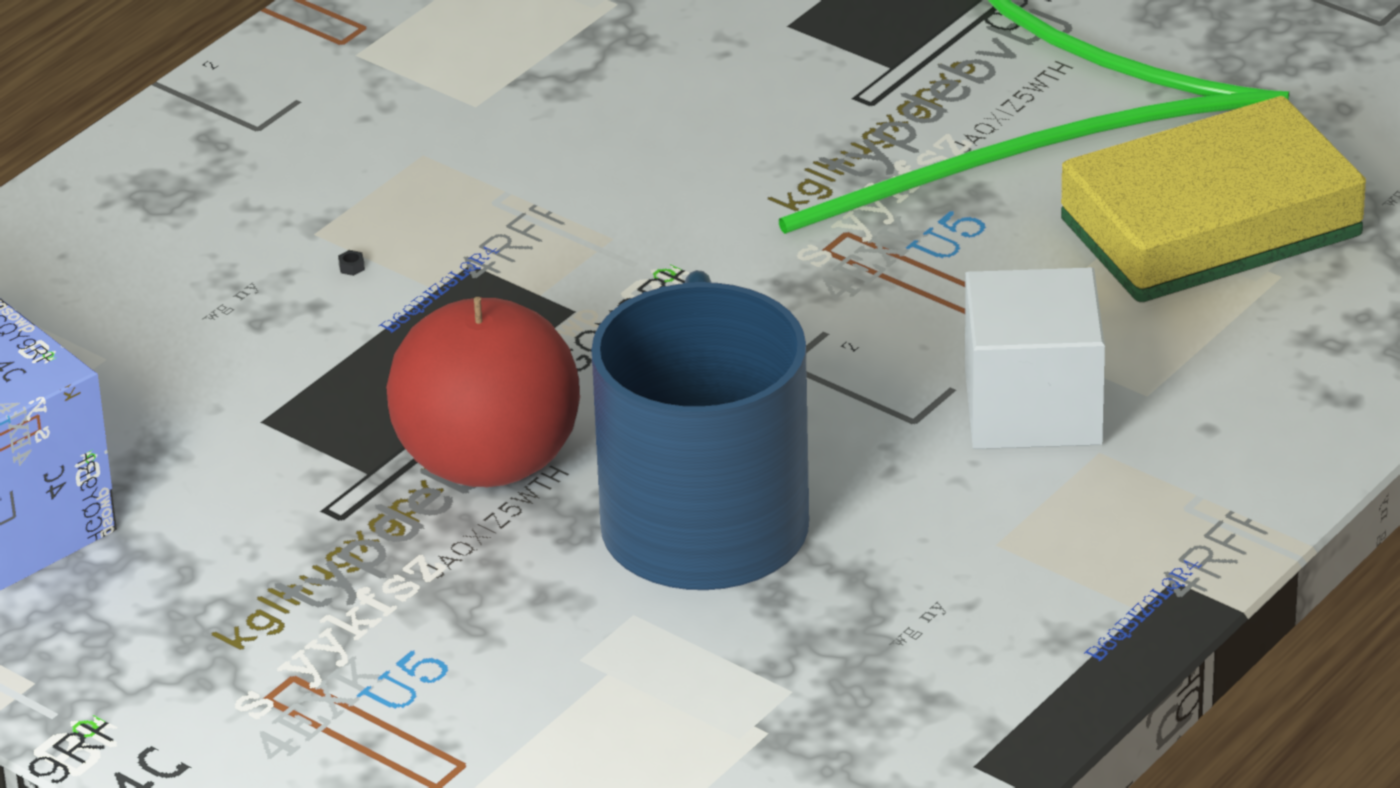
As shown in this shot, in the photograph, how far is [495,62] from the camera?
2123 millimetres

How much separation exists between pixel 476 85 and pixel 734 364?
27.9 cm

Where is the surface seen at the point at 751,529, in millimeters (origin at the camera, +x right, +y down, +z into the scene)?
(18, 48, 1840)

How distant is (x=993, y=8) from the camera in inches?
84.43

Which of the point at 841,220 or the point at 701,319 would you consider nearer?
the point at 701,319

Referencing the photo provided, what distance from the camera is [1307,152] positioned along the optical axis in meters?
2.01

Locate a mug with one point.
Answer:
(701, 434)

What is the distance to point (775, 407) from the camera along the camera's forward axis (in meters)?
1.81

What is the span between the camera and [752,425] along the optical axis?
1.81m

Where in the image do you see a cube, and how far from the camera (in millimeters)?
[1034,358], 1885 millimeters

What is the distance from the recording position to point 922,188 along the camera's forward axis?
6.707 ft

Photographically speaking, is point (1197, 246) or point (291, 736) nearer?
point (291, 736)

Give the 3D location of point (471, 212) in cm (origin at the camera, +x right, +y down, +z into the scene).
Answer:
(-9.0, -7.2, 204.0)

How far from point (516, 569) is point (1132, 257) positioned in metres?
0.28

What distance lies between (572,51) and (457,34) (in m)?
0.05

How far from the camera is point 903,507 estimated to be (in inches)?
74.25

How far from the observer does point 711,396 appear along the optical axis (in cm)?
189.0

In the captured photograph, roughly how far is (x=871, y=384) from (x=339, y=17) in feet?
1.10
